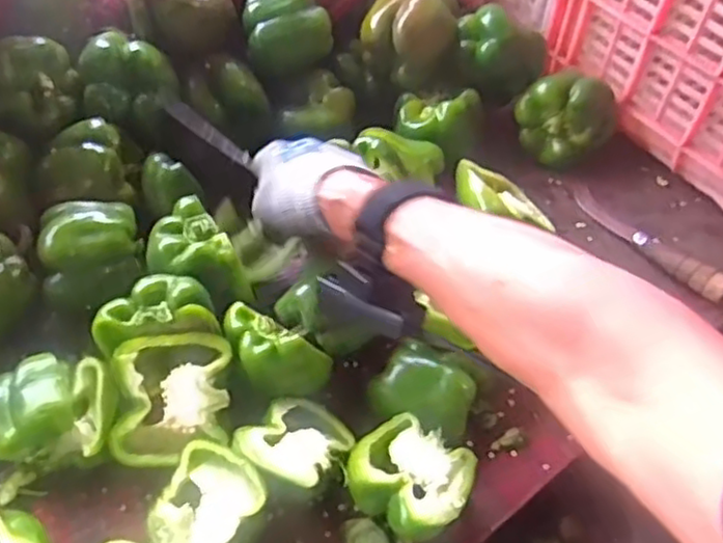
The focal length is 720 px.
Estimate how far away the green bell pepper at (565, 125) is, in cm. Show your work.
Endpoints: (513, 117), (618, 117)
True span ≈ 10.4 cm
Span in pixels = 618 − 513 = 105 px
Distance = focal length × true span ÷ span in pixels = 720 × 10.4 ÷ 105 = 71.3 cm
